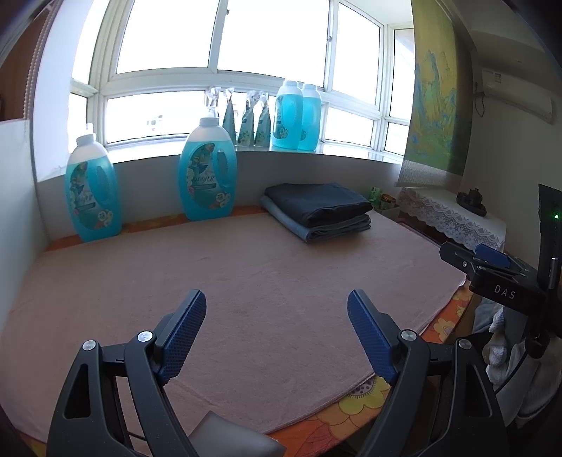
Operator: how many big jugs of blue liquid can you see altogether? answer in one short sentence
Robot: there are four big jugs of blue liquid.
Operator: how far away is the surface at [354, 134] from the camera in this shot
(Unit: cm) Tell me briefly.
Robot: Roughly 168.1 cm.
Operator: Kindly provide the distance between the surface at [250, 292] and the surface at [384, 309]. (Unit: cm) Tell me briefly.
Robot: Just about 23.0 cm.
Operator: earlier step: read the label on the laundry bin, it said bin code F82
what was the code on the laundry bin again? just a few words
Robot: bin code F82
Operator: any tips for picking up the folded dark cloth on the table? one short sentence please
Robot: slide under the whole stack and lift it level so it stays folded.
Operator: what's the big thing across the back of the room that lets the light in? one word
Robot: window
Operator: I'm trying to figure out if the surface at [292, 202] or the pink mat at [246, 281] is closer to the camera. Which? Answer in a sentence.
Robot: The pink mat at [246, 281] is the nearer one.
Operator: Give the 3D distance separating the pink mat at [246, 281] and the surface at [354, 134]. (Unit: cm) Tell me briefly.
Robot: 178.5 cm
